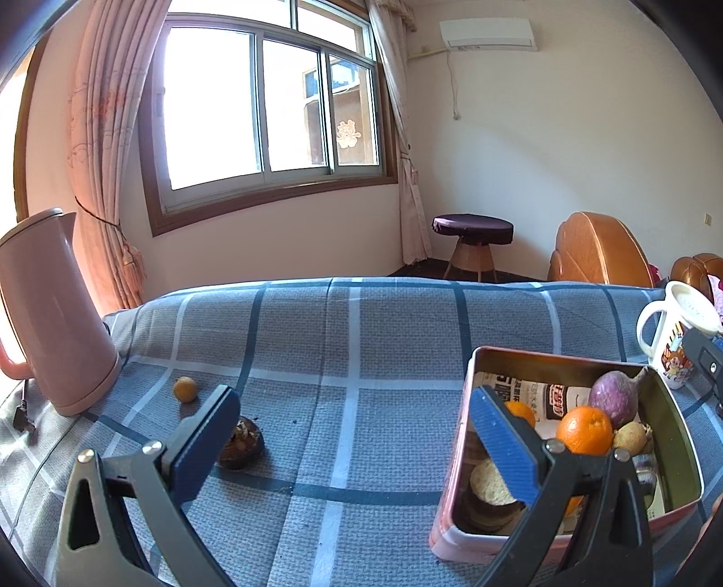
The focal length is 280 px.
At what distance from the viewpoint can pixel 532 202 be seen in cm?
178.7

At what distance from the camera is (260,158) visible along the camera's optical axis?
3.820 feet

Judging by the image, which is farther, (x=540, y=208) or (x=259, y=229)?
(x=540, y=208)

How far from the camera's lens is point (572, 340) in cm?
22.3

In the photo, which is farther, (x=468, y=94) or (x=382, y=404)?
(x=468, y=94)

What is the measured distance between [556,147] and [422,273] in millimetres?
1620

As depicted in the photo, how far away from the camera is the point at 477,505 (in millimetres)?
104

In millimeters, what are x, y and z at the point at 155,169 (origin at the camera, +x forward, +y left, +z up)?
(725, 729, 515)

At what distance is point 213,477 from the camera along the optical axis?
0.505 ft

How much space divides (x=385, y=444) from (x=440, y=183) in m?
2.420

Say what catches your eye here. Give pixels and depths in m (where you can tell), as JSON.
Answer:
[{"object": "tin box", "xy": [673, 456]}, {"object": "pink kettle", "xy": [54, 316]}, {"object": "table", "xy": [361, 342], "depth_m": 0.255}, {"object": "small yellow fruit", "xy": [185, 388], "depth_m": 0.218}]

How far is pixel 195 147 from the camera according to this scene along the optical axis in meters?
0.903

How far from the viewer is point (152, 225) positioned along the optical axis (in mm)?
789

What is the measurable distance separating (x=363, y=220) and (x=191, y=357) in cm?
172.1

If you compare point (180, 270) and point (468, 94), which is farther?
point (468, 94)

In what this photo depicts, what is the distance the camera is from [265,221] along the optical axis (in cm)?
121.9

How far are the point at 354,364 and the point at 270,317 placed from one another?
3.91 inches

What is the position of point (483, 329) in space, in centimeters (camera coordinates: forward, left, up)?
(24.3, -12.4, -1.9)
